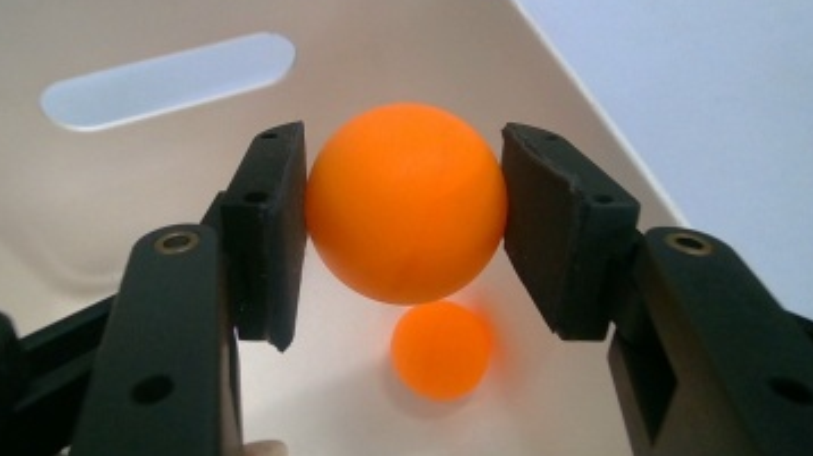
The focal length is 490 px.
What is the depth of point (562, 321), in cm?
8.8
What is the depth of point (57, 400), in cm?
6.5
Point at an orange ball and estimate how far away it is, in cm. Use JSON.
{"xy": [407, 189], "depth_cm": 9.8}
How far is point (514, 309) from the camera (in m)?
0.19
